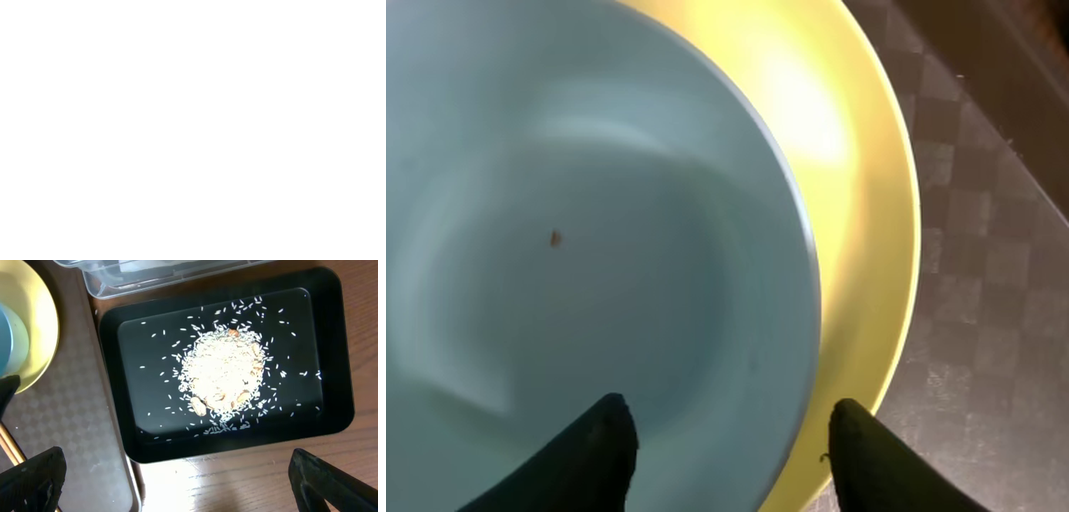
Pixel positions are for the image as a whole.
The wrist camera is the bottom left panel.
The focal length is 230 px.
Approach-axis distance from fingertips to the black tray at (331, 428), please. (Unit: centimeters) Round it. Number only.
15
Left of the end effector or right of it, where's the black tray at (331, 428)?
right
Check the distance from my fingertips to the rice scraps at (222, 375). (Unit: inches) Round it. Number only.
8
